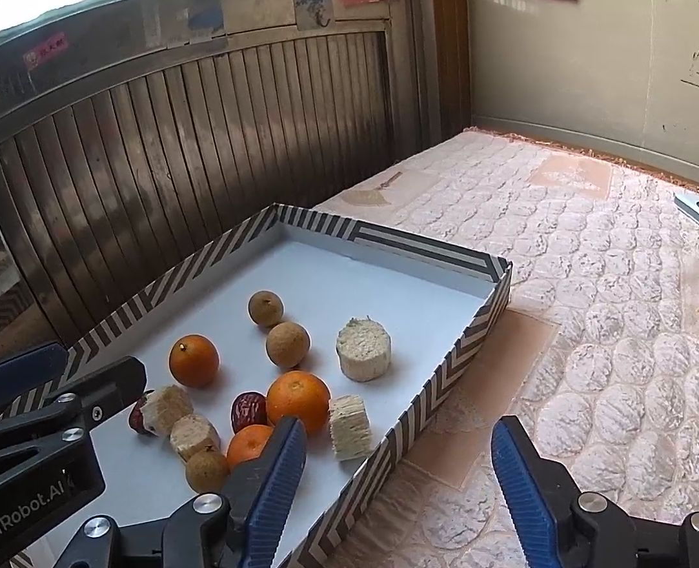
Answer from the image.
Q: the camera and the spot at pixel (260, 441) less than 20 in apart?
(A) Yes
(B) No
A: (A) Yes
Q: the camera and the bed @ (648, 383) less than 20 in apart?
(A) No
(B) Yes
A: (B) Yes
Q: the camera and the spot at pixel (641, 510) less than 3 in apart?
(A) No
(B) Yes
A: (A) No
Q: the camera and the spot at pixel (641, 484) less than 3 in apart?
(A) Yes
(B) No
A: (B) No
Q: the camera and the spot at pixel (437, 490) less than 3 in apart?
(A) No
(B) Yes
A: (A) No
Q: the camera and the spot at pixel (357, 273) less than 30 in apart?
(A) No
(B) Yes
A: (B) Yes
